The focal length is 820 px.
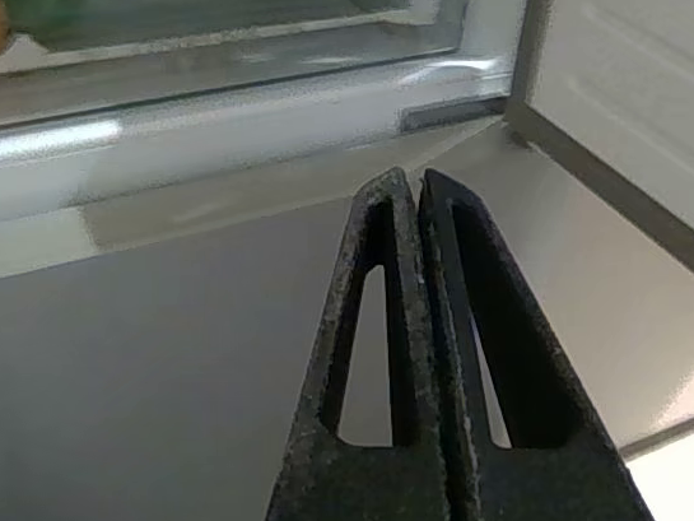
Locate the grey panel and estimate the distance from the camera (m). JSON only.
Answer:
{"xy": [63, 436], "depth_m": 0.590}

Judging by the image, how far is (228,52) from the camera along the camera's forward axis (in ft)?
1.893

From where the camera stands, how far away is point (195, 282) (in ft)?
1.793

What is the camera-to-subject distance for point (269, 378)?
642 millimetres

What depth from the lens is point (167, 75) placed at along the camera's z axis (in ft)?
1.817

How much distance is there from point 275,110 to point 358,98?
0.194 ft

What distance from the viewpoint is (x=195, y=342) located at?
584 mm

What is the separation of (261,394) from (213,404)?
3.9 centimetres

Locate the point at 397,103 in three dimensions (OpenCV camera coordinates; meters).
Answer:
(0.035, -0.111, 0.576)

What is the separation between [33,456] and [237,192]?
0.798 ft

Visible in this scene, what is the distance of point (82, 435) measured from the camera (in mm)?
596

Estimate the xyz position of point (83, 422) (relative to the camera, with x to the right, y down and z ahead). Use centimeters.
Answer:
(-18.9, 11.5, 58.9)

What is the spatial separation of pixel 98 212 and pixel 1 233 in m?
0.060

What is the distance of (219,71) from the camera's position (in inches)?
22.25

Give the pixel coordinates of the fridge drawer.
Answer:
(140, 36)

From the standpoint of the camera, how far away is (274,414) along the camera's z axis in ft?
2.223
